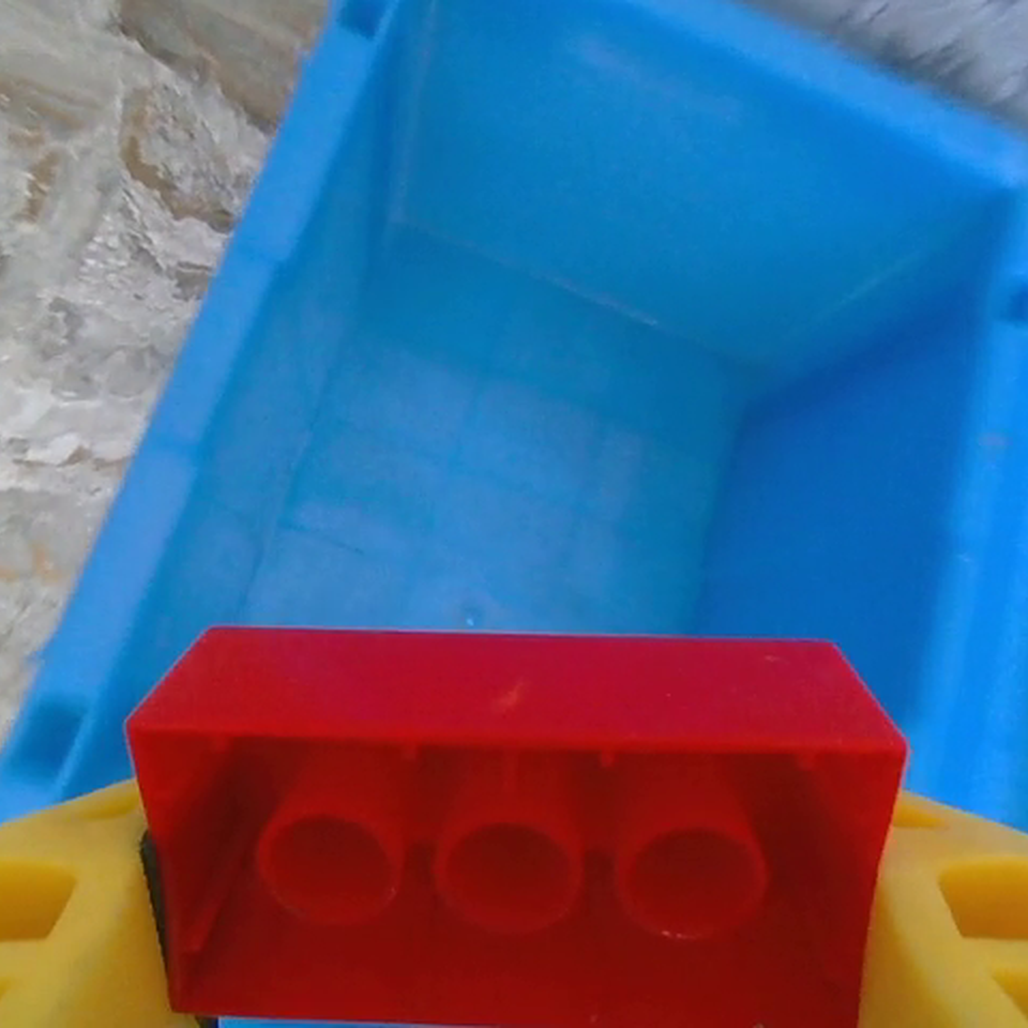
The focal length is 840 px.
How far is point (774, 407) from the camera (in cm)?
24.9
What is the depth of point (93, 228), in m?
0.247
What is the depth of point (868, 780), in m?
0.063
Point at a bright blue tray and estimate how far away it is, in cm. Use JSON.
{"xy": [626, 315], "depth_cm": 26.9}
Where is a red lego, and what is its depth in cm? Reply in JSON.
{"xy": [412, 825], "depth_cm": 6.6}
